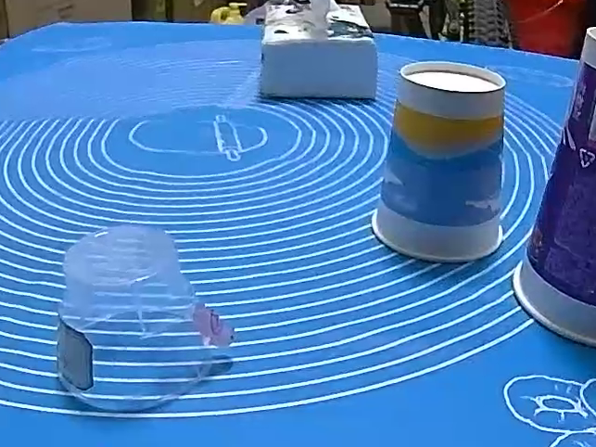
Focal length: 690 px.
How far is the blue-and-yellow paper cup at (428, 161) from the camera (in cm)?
33.9
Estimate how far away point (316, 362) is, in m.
0.273
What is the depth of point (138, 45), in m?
0.683
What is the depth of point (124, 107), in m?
0.519
